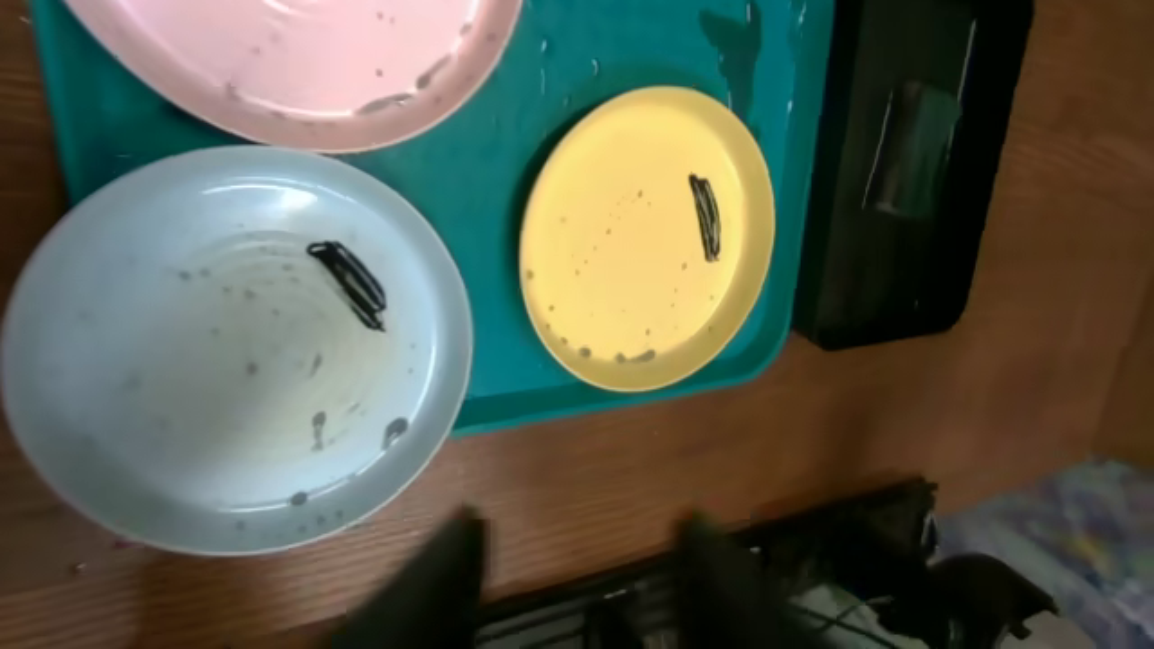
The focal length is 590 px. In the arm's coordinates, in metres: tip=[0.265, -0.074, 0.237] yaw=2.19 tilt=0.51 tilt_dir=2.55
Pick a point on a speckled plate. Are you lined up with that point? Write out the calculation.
Speckled plate: at (229, 417)
Where the gripper would land: (360, 278)
Error right in the picture ≈ -0.066 m
Error up in the picture ≈ -0.058 m
Picture right, in the arm's axes = (cos(yaw), sin(yaw)) = (cos(2.19), sin(2.19)) = (-0.580, 0.814)
Picture up, in the arm's axes = (-sin(yaw), cos(yaw)) = (-0.814, -0.580)
Move = error right · picture right + error up · picture up = -0.066 · (-0.580, 0.814) + (-0.058) · (-0.814, -0.580) = (0.085, -0.020) m
Goal = tip + move = (0.265, -0.074) + (0.085, -0.020) = (0.350, -0.094) m
Distance to move = √(0.085² + (-0.020)²) = 0.087 m
Lined up (within 0.02 m)? 0.087 ≥ 0.02, so no
